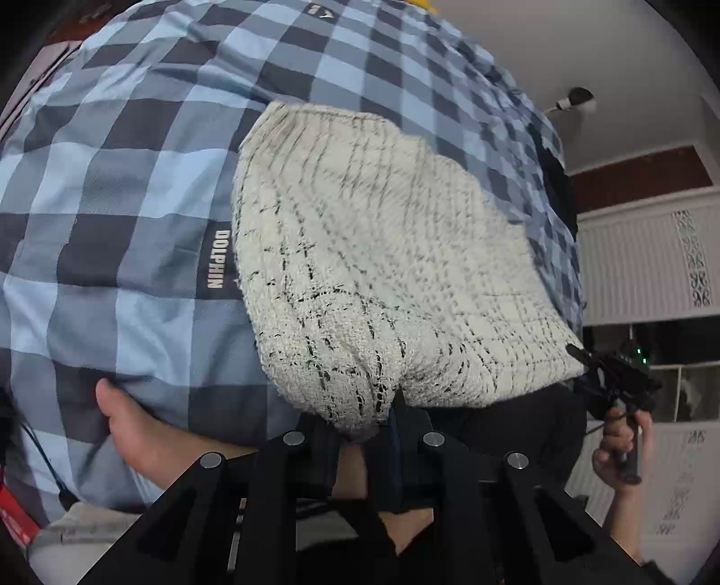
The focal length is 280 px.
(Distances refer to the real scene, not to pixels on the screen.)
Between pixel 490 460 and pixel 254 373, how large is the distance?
217mm

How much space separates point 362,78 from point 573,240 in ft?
3.067

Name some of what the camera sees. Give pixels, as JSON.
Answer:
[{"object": "cream black-flecked knitted cloth", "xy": [383, 269]}]

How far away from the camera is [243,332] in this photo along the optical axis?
0.233m

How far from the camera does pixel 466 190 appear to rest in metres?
0.256

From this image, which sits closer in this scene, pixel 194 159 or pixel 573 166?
pixel 194 159

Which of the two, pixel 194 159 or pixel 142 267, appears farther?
pixel 194 159

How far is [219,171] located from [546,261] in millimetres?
730

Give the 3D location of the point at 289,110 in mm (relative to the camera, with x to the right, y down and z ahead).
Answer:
(-53, -140, 152)

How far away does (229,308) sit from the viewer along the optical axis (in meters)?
0.227

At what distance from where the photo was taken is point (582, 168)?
210.0 cm

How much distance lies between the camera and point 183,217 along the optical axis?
0.203 meters

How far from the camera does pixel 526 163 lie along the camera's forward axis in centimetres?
66.1

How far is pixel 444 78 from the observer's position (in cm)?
47.4

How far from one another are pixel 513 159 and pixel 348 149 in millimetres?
663

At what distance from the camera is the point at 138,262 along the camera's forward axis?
0.584 feet

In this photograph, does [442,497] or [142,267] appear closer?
[442,497]

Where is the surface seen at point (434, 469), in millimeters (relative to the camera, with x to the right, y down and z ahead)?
(19, 44, 67)
